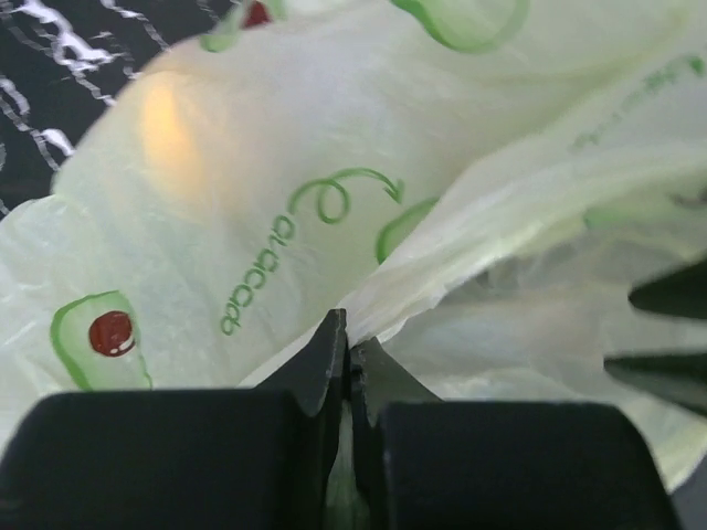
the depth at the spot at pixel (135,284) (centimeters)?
Maybe 26.0 cm.

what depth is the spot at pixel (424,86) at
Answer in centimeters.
Approximately 22.0 cm.

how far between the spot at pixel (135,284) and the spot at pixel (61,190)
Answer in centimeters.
Roughly 8.5 cm.

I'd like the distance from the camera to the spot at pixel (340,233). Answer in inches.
Around 9.0 in.

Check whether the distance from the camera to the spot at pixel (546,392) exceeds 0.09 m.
Yes

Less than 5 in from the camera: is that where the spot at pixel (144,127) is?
No

